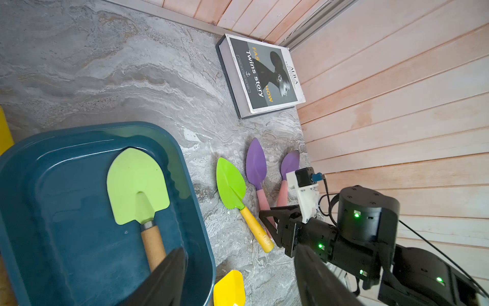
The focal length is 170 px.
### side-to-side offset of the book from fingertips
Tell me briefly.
60 mm to the right or so.

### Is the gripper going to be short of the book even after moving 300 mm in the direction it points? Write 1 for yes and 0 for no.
1

